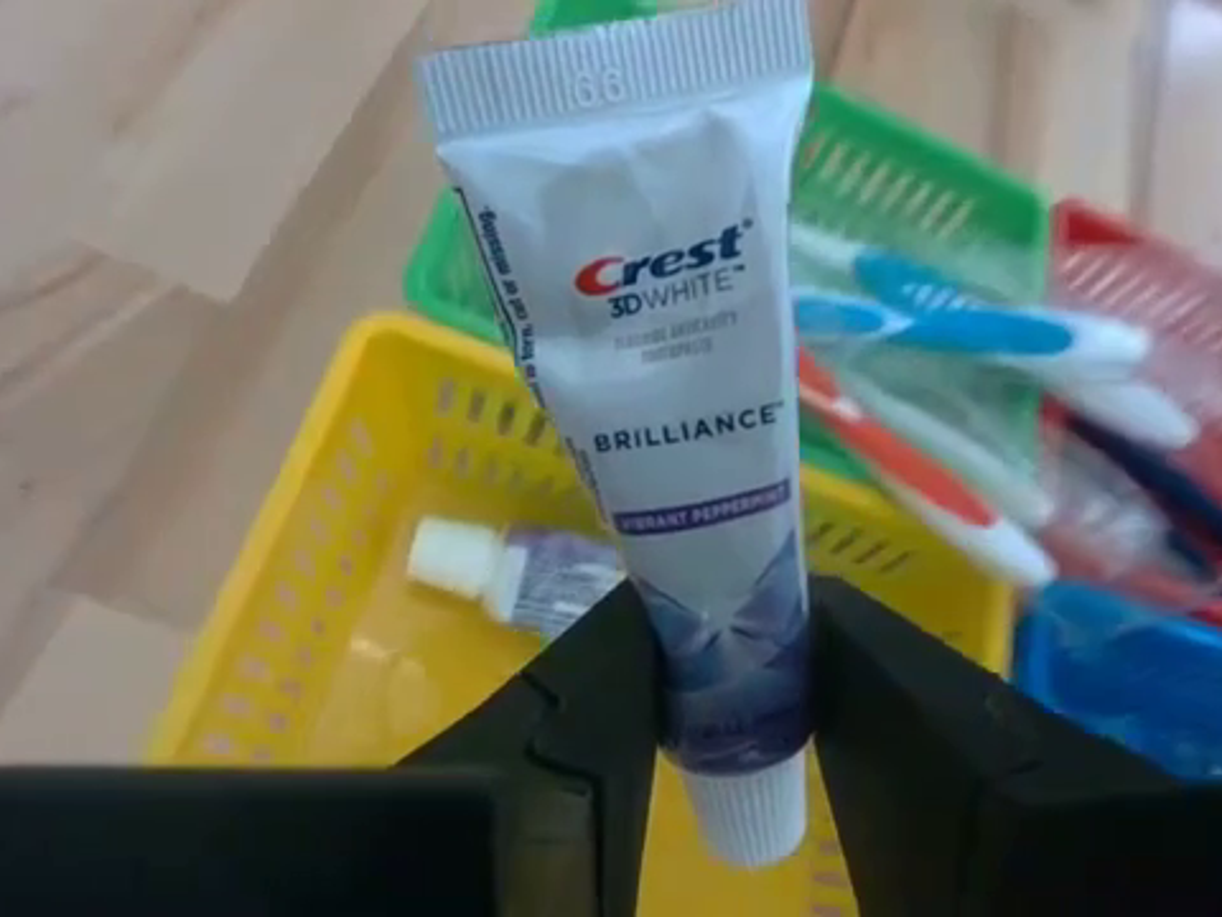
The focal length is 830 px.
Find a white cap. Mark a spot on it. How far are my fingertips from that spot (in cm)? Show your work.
Where the fingertips would meet: at (749, 607), depth ≈ 10.9 cm
White cap: at (747, 803), depth ≈ 10.4 cm
Ahead = object depth - fingertip depth = 10.4 - 10.9 = -0.5 cm
Right of the fingertips ≈ -0.1 cm
Down from the fingertips ≈ 2.4 cm
Total distance = sqrt(ahead^2 + right^2 + down^2) = sqrt((-0.5)^2 + (-0.1)^2 + 2.4^2) = 2.5 cm
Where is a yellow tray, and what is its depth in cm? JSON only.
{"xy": [339, 663], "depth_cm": 19.0}
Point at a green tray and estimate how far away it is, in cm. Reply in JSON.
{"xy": [894, 189], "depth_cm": 24.3}
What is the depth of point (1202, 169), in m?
0.368
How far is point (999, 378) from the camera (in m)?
0.195
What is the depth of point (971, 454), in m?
0.186
